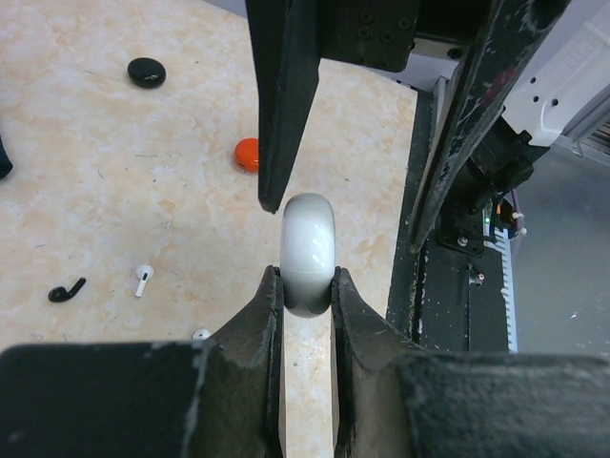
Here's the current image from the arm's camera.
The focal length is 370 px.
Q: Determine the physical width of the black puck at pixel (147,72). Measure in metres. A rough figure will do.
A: I'd put it at 0.05m.
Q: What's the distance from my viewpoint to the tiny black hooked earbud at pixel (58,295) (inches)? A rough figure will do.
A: Roughly 13in.
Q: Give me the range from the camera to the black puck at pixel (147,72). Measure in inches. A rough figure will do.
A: Somewhere near 20in.
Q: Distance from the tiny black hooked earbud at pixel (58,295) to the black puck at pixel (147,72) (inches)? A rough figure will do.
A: Around 13in.
